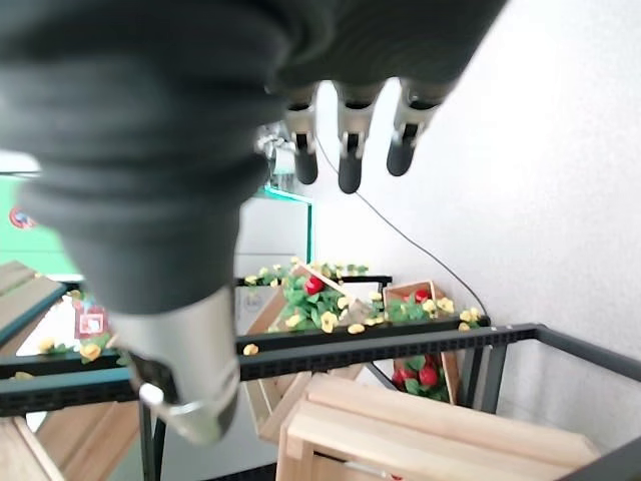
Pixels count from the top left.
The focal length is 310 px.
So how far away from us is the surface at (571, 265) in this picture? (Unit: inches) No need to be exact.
27 in.

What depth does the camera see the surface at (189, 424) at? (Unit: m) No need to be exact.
0.10 m.

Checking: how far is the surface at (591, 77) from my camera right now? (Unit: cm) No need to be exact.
67 cm.

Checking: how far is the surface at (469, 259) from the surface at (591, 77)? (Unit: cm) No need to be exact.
50 cm.

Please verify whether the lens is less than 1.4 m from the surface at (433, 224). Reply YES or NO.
YES.

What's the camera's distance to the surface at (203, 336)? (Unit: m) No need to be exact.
0.08 m.

